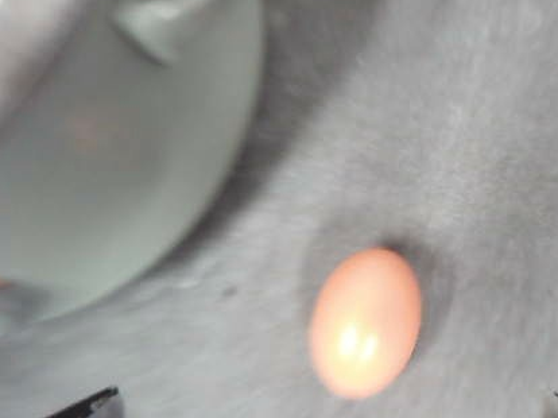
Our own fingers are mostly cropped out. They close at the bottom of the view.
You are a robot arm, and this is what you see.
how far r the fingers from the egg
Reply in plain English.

3.8 inches, roughly.

